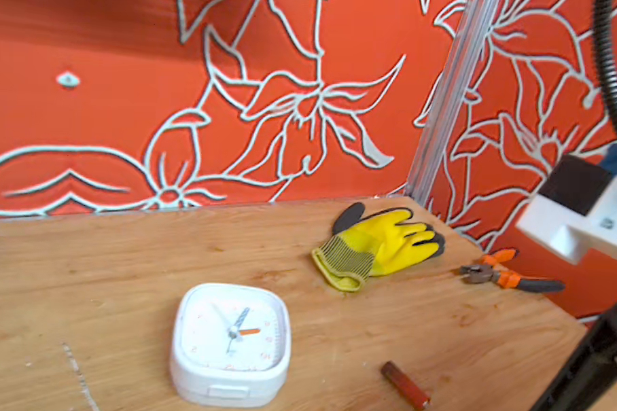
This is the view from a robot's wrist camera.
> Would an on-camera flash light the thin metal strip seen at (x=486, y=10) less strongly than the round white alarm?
yes
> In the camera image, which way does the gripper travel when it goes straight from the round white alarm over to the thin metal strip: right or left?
right
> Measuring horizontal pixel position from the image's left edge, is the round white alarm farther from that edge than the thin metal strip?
no
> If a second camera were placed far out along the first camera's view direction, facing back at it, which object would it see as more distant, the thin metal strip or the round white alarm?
the round white alarm
